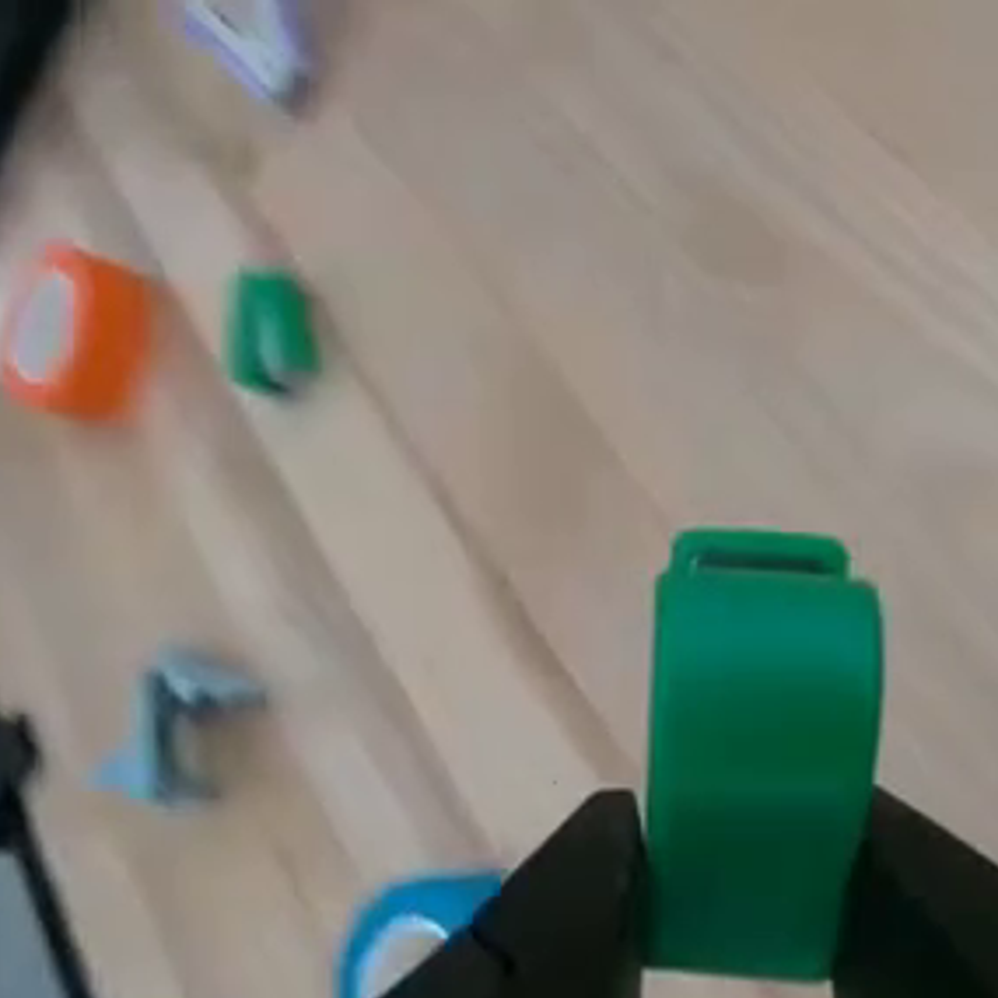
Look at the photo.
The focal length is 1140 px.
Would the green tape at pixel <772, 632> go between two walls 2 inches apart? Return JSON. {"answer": true}
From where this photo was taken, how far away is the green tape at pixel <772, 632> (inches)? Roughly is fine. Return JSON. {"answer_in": 3}
